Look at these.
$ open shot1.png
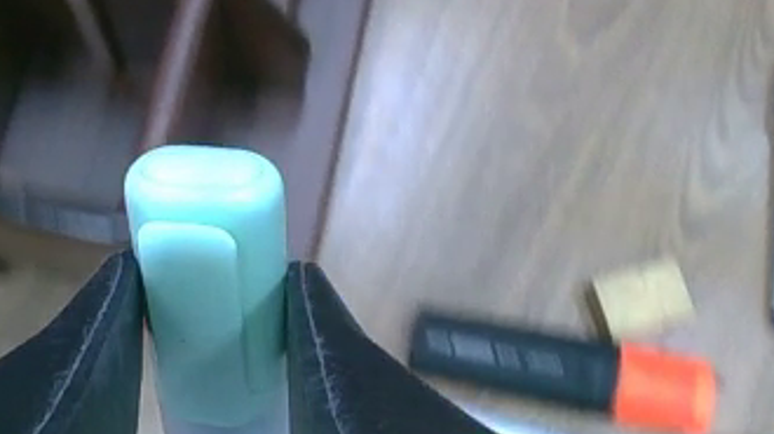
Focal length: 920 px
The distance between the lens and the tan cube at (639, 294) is 33.4 centimetres.
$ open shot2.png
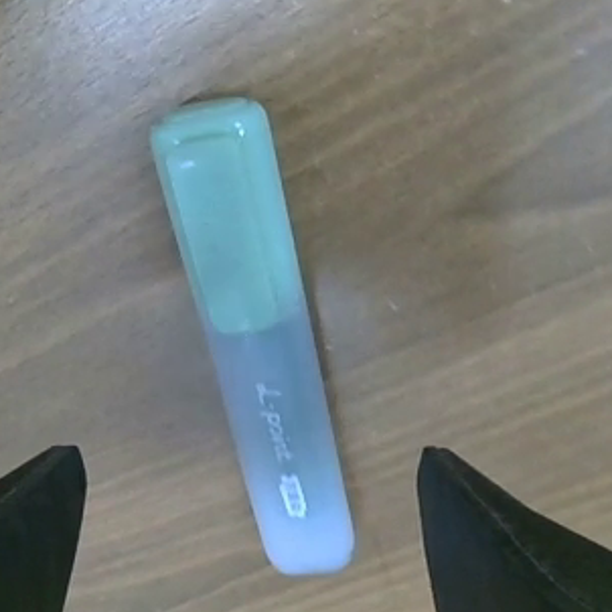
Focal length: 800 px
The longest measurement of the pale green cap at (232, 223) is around 4.6 centimetres.
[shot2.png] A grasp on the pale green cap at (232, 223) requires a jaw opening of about 2.2 centimetres.
